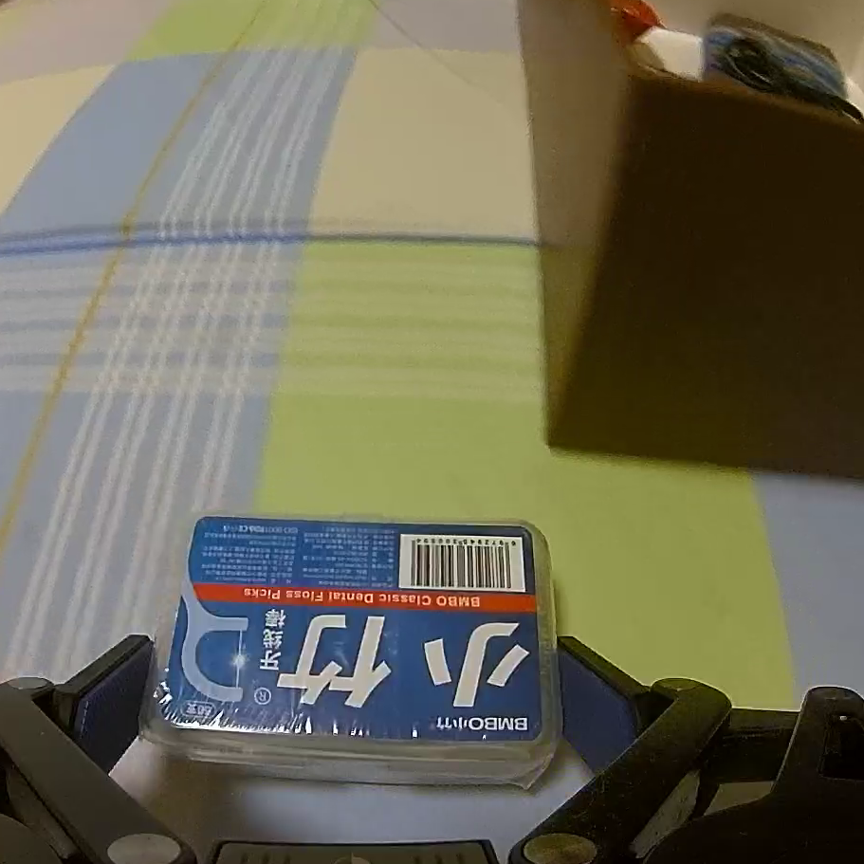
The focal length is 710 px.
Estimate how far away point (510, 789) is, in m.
0.145
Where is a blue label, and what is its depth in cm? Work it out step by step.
Position in the image: (363, 647)
Edge pixels: (176, 625), (538, 636)
Size in the image = sqrt((538 - 176)^2 + (636 - 625)^2) = 362 px
True size ≈ 6.7 cm
Distance from the camera = focal length * true size / size in the image = 710 * 6.7 / 362 = 13.1 cm
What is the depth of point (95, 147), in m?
0.301
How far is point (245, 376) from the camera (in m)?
0.219
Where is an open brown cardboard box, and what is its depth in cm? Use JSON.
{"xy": [781, 277], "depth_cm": 12.7}
